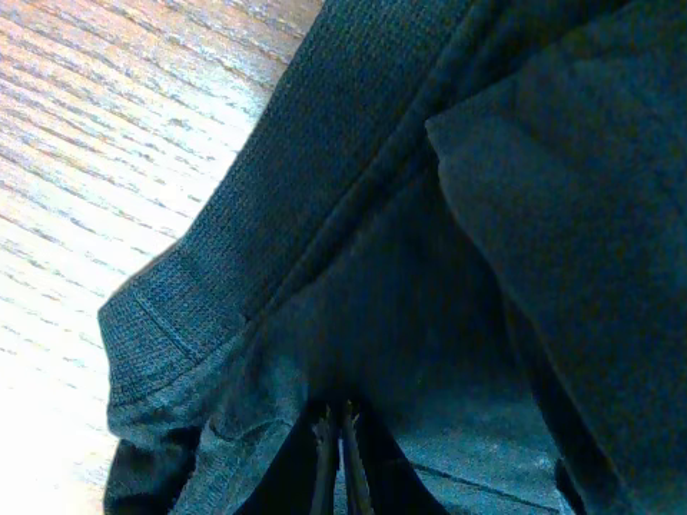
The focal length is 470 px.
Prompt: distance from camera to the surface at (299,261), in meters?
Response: 0.083 m

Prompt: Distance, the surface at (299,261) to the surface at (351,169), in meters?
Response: 0.019 m

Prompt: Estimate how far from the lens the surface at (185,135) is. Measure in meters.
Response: 0.080 m

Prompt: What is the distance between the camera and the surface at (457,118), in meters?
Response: 0.071 m

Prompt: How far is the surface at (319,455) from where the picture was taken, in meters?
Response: 0.070 m

